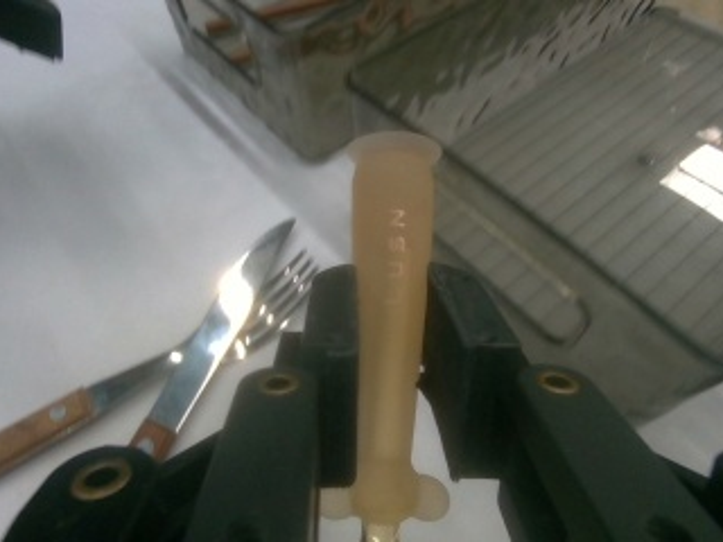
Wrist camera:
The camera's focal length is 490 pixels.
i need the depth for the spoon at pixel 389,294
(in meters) 0.084 meters
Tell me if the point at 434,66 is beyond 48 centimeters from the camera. No
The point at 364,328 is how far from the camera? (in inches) 3.4 inches
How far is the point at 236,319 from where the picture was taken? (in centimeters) 21.3 centimeters
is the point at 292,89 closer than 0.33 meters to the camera Yes
